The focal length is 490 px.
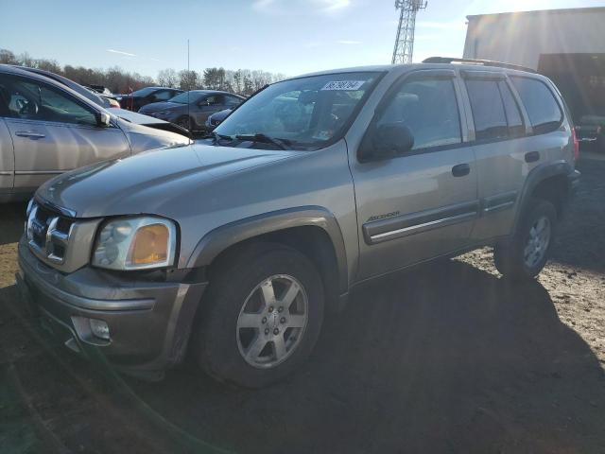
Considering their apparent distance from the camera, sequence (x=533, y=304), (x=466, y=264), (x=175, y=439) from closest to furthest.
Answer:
(x=175, y=439) → (x=533, y=304) → (x=466, y=264)

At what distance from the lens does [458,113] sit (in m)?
3.62

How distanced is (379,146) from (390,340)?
1335 mm

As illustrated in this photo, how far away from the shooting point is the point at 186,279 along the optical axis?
7.38ft

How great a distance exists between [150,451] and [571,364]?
8.44 ft

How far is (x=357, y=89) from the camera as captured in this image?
3.28 m

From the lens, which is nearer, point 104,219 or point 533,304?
point 104,219

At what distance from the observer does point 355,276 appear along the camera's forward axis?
118 inches

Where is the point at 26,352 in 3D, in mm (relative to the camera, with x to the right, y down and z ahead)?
(-1661, 755, 2941)

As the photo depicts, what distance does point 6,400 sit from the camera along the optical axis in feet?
8.19

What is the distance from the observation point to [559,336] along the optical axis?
138 inches

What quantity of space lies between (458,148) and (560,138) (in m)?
1.55

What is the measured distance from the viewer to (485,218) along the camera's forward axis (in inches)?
150

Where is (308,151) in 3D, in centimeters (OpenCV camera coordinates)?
(4, -44, 285)

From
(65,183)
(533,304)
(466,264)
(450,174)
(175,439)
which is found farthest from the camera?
(466,264)

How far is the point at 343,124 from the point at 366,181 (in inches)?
15.8

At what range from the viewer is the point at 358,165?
115 inches

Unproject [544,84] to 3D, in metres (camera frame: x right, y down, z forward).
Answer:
(2.27, -1.34, 4.59)

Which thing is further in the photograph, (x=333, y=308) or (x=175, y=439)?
(x=333, y=308)

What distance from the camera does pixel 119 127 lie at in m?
5.72

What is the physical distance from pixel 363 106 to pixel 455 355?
171 centimetres

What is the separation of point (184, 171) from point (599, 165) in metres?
12.7
